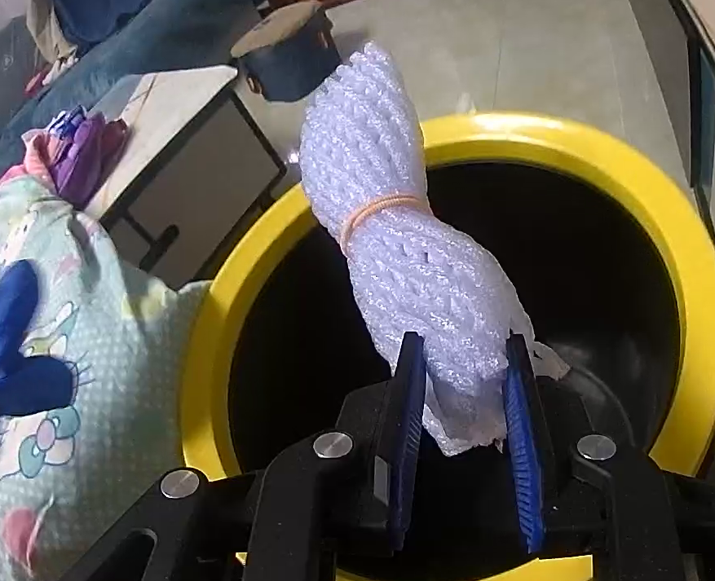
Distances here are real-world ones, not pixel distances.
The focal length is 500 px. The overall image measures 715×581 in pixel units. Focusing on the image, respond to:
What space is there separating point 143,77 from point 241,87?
0.66m

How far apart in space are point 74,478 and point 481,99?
118.1cm

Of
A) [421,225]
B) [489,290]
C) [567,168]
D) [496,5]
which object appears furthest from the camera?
[496,5]

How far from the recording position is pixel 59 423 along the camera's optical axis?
213 millimetres

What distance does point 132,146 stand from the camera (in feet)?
2.73

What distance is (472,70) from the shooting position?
4.061 ft

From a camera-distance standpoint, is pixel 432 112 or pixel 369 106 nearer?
pixel 369 106

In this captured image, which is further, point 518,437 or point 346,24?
point 346,24

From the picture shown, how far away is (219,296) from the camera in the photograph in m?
0.29

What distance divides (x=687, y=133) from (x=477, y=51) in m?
0.90

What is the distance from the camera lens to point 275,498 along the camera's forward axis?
2.78 inches

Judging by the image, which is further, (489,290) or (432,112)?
(432,112)

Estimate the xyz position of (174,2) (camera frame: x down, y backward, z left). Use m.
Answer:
(-1.095, -1.670, 0.792)

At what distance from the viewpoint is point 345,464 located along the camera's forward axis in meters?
0.08

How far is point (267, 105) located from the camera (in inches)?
63.53

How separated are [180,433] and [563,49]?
1.29m

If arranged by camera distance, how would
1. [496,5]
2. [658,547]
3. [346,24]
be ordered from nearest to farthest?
[658,547] → [496,5] → [346,24]

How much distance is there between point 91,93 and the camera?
1575 mm

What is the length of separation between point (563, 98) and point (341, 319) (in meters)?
0.94

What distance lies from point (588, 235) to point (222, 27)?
2051 mm

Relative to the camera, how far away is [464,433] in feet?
0.40

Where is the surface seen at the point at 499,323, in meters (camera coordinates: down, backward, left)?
(0.008, -0.110, -0.032)

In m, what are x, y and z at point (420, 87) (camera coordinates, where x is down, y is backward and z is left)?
(-0.557, -1.291, -0.161)
